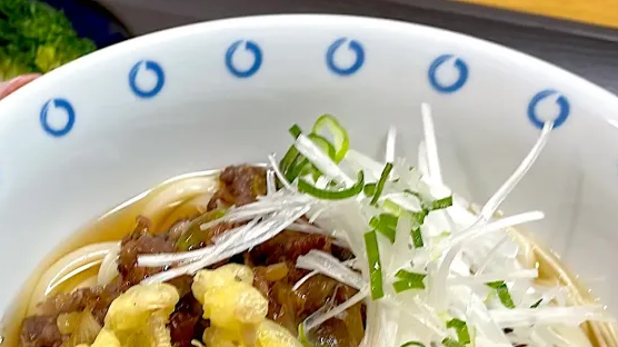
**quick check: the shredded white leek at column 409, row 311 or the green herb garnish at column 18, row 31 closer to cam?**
The shredded white leek is the nearer one.

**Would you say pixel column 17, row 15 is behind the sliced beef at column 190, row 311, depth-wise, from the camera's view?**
yes

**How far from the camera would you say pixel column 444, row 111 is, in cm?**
28.8 cm, roughly.

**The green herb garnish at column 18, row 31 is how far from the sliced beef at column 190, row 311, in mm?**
It's about 131 mm.

